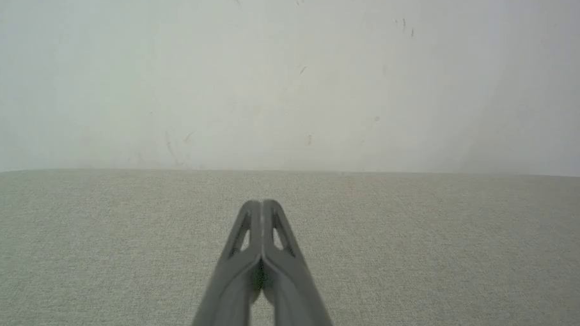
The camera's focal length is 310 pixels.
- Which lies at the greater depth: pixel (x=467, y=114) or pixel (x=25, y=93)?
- I think pixel (x=467, y=114).
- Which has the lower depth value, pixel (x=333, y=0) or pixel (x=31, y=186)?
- Should be pixel (x=31, y=186).
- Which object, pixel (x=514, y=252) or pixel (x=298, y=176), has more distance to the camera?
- Pixel (x=298, y=176) is farther.
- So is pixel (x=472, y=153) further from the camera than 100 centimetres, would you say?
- no
